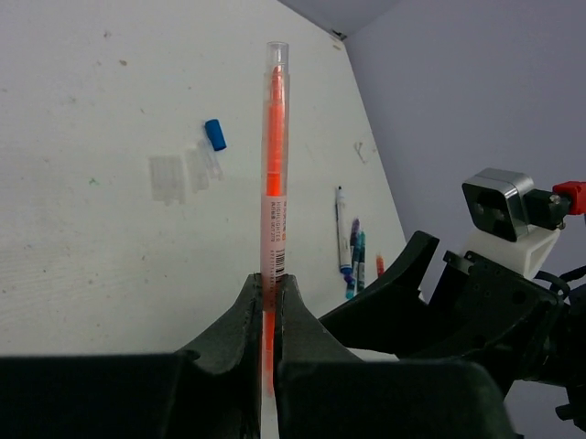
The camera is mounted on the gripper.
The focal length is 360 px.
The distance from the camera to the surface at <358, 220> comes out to 58.1 centimetres.
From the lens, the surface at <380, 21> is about 77.0 centimetres away.
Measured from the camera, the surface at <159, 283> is 29.3 centimetres away.
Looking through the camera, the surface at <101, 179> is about 27.9 centimetres away.
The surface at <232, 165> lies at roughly 39.7 centimetres from the camera.
